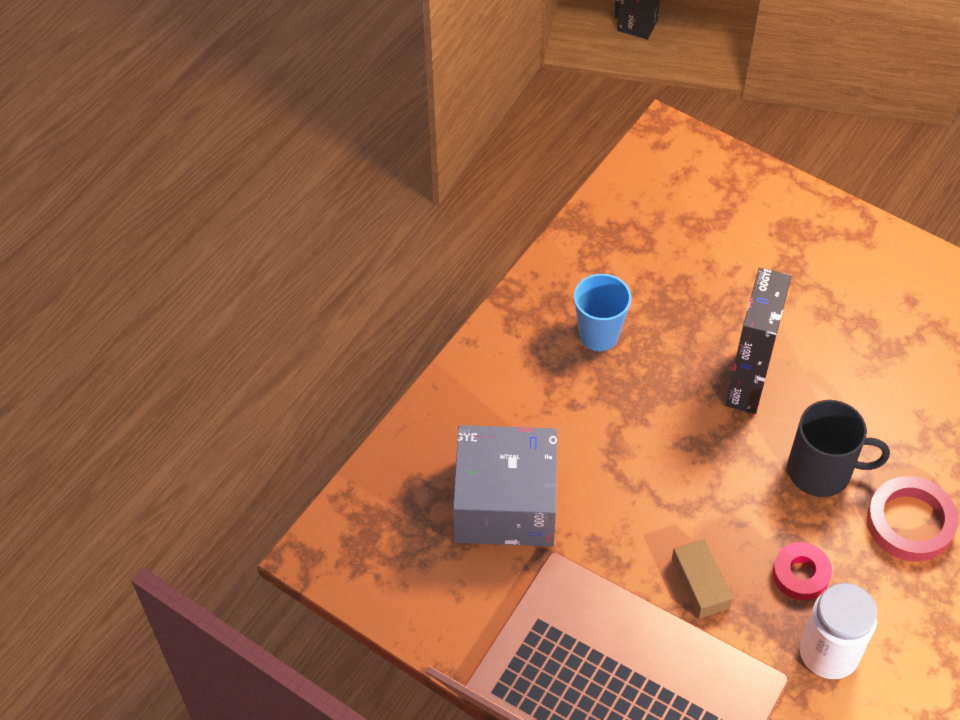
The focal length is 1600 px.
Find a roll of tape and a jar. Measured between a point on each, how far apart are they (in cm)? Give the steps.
Roll of tape: at (924, 494), depth ~ 202.8 cm
Jar: at (838, 630), depth ~ 180.8 cm
Offset across the image ~ 20.8 cm
Depth offset = 202.8 - 180.8 = 22.0 cm
Straight-line distance = sqrt(offset across the image**2 + depth offset**2) = sqrt(20.8**2 + 22.0**2) = 30.3 cm
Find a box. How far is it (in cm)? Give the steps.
Location: (702, 578)
Opposite edges: (686, 544), (717, 612)
Span in the image = sqrt((717 - 686)**2 + (612 - 544)**2) = 75 px
Actual span ~ 9.2 cm
Depth = focal length * actual span / span in the image = 1600 * 9.2 / 75 = 196.3 cm
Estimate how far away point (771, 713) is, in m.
1.874
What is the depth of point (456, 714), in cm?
266.1
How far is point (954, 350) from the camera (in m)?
2.168
